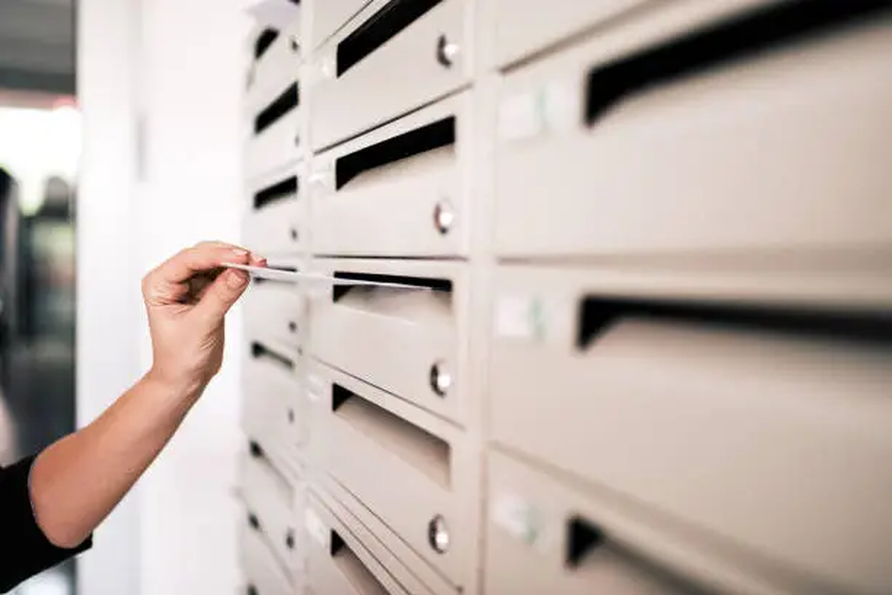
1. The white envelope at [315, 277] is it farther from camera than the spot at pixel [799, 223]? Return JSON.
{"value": true}
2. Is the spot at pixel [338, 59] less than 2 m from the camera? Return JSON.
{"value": true}
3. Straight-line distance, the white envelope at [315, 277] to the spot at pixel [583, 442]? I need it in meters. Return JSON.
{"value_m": 0.307}
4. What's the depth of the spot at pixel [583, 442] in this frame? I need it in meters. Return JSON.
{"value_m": 0.688}
